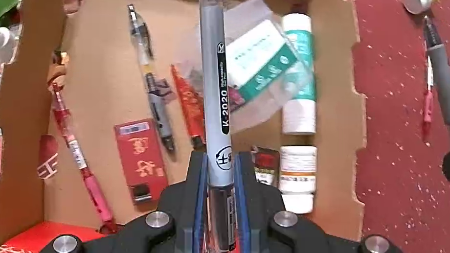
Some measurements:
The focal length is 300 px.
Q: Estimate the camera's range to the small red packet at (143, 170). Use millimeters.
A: It's about 229 mm away.
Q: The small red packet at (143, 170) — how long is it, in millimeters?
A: Somewhere around 66 mm.
